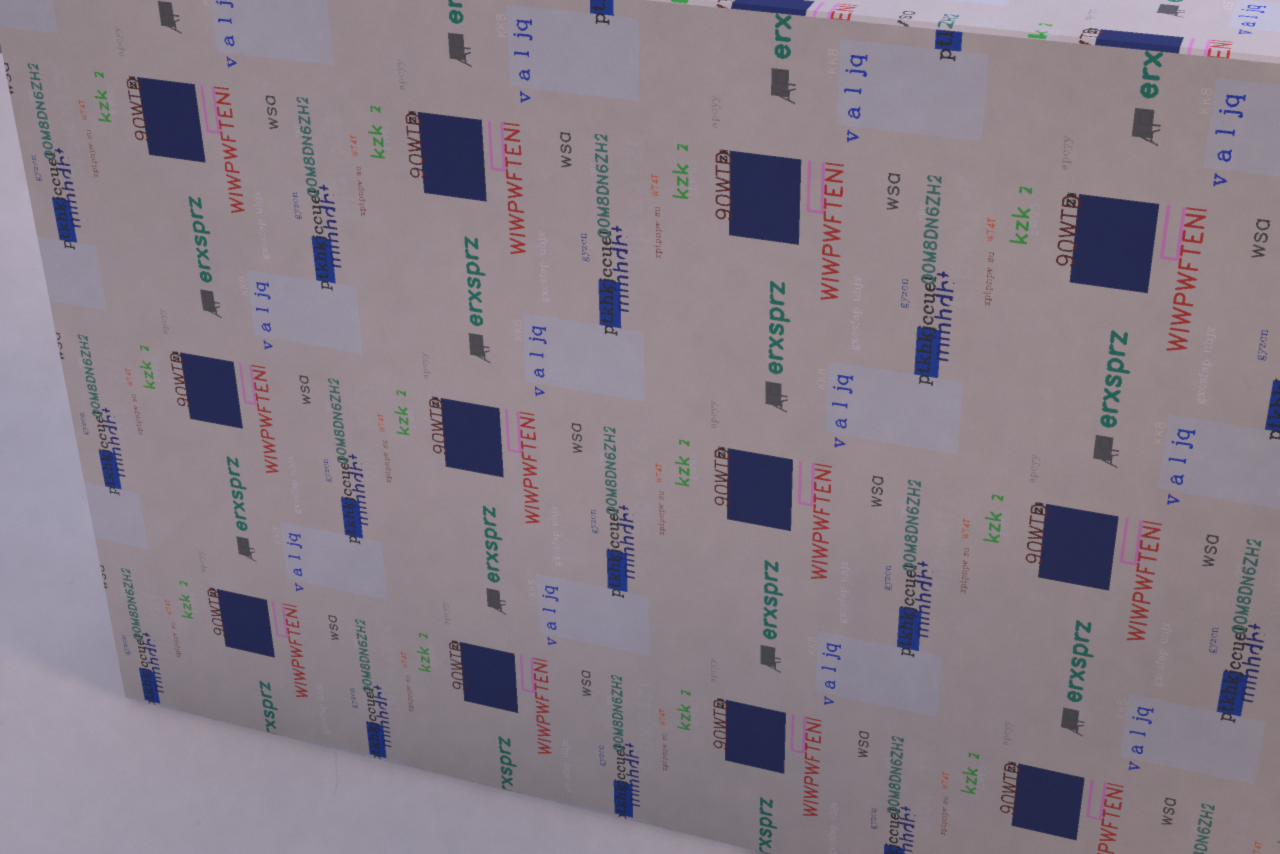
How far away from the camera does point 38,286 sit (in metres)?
0.654

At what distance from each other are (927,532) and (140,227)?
16.7cm

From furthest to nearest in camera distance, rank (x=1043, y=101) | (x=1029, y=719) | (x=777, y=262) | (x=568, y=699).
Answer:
(x=568, y=699)
(x=1029, y=719)
(x=777, y=262)
(x=1043, y=101)

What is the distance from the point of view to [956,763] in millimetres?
377

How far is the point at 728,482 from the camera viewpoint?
0.364 m

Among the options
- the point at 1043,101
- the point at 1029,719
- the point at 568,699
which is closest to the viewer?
the point at 1043,101

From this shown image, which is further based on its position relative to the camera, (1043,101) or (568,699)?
(568,699)

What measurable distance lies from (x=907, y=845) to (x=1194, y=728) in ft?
0.223

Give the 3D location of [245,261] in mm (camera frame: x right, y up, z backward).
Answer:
(-78, 33, -379)

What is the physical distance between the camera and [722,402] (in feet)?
1.167

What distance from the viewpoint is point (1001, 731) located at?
369 millimetres

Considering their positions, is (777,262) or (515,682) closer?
(777,262)

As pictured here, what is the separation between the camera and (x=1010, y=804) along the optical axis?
0.377 m

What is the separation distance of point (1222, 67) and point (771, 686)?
0.505 ft

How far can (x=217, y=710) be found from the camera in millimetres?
447

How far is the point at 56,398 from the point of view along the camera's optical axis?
1.922 ft

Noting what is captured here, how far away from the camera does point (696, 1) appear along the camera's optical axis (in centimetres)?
32.0

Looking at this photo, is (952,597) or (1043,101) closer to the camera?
(1043,101)

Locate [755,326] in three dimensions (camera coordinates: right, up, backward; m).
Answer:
(0.021, 0.018, -0.345)

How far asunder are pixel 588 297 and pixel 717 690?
0.089 m

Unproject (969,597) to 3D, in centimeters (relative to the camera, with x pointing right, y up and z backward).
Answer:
(6.1, -3.2, -35.7)

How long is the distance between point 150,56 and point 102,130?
2.2cm
